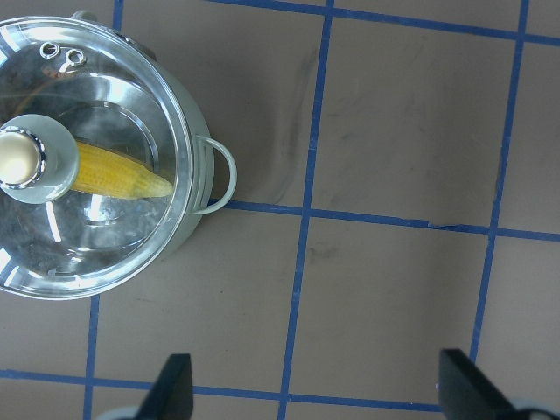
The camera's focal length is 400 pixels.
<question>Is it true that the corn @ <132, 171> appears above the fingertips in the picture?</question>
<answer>Yes.</answer>
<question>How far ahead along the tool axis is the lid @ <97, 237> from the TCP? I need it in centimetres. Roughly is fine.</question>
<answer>Around 26 cm to go.</answer>
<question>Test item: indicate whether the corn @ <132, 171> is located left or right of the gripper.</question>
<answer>Pretty sure it's left.</answer>
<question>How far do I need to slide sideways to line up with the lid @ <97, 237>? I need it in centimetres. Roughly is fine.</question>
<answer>Should be 20 cm left.</answer>
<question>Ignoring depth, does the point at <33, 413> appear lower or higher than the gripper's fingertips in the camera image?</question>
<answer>The point at <33, 413> is lower in the camera image.</answer>
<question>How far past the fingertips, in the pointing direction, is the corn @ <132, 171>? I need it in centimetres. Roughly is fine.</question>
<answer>Something like 25 cm.</answer>
